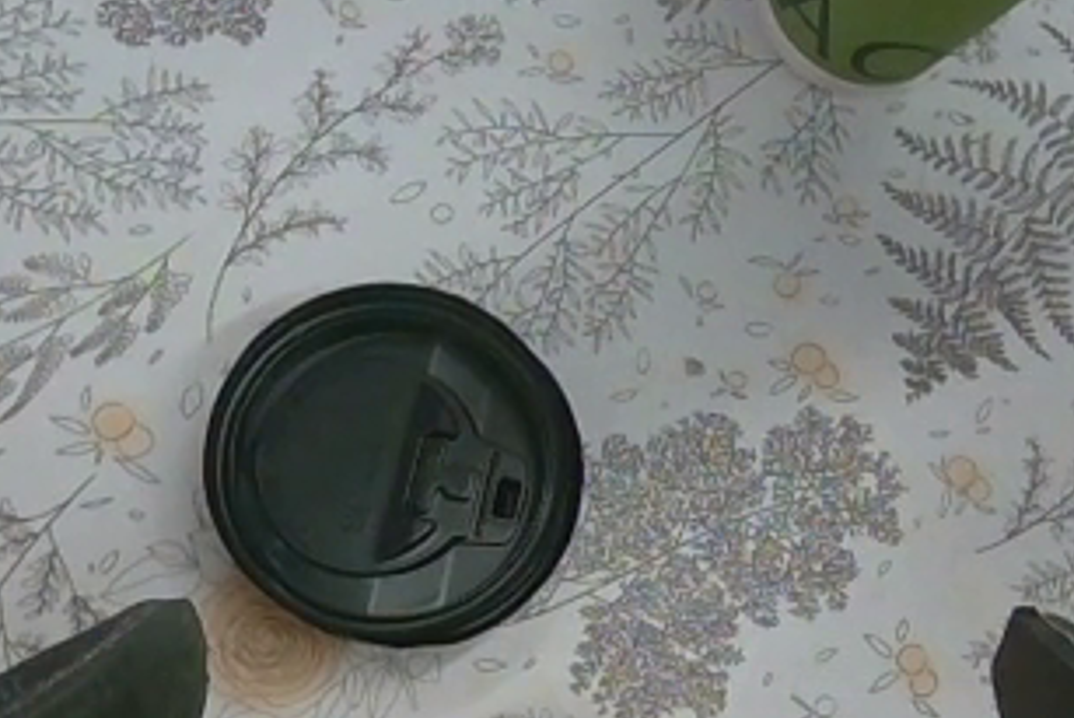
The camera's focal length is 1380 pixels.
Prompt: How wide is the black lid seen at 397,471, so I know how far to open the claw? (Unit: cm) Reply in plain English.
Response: The black lid seen at 397,471 measures 9.7 cm across.

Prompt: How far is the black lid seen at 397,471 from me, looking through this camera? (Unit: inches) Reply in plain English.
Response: The distance between the lens and the black lid seen at 397,471 is 14.3 in.

